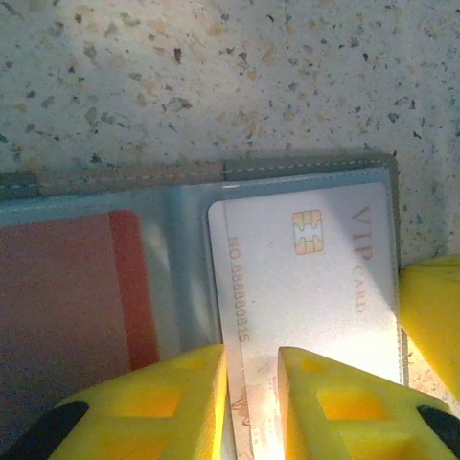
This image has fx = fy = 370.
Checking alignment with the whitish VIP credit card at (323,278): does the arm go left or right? Right, that's it.
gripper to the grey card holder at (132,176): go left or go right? It's left for the grey card holder.
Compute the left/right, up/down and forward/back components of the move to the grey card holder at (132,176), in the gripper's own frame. It's 2.9 centimeters to the left, 4.3 centimeters up and 1.7 centimeters forward.
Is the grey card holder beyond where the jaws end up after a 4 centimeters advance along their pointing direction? No.
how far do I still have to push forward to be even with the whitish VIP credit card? About 2.1 centimeters along the axis.
